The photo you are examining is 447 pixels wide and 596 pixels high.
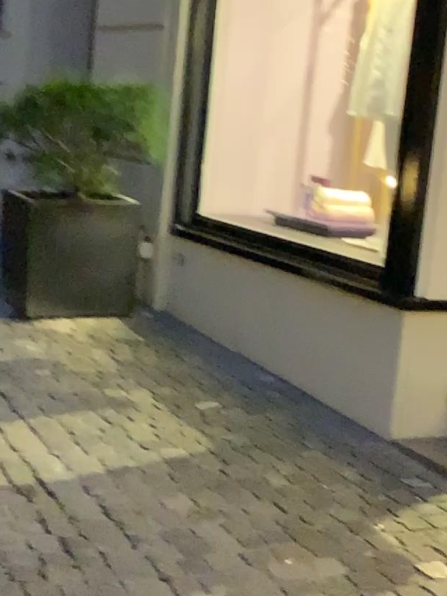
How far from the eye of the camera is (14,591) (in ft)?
9.67

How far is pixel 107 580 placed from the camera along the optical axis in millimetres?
3113

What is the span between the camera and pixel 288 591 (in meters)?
3.17

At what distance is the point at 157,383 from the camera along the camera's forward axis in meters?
5.00

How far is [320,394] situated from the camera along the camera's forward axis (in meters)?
4.75

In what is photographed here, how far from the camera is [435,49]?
170 inches

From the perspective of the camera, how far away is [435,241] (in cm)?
447

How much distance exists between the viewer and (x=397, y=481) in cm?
404

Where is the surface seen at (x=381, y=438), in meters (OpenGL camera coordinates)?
(0.60, -0.53, -4.49)

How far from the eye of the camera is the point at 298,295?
16.2ft
